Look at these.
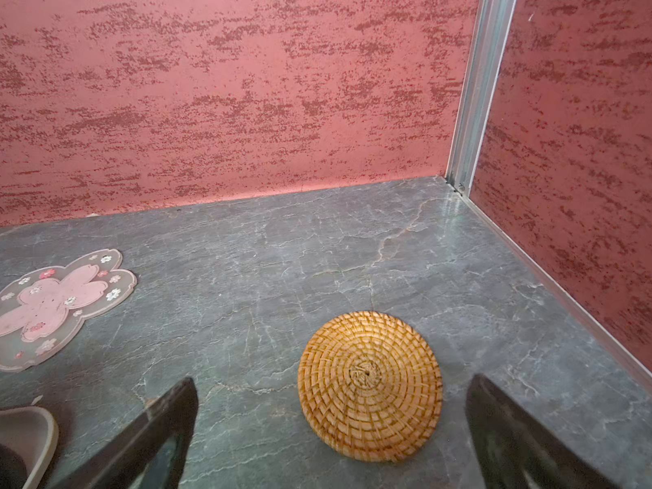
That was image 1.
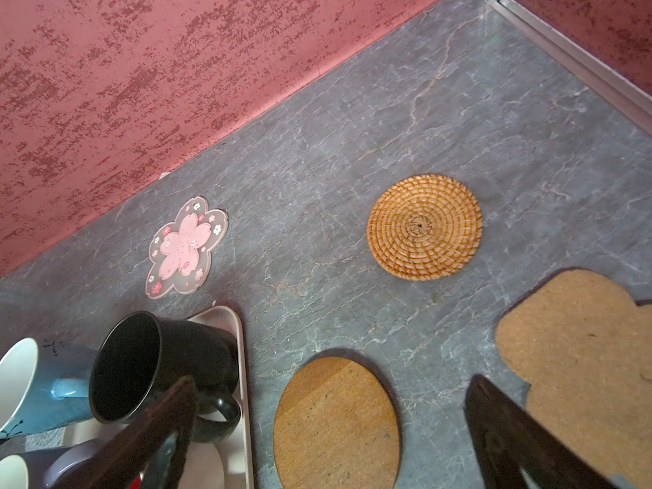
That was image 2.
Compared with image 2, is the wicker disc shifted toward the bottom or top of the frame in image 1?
bottom
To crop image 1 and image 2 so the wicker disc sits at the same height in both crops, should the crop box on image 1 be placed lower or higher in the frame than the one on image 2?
lower
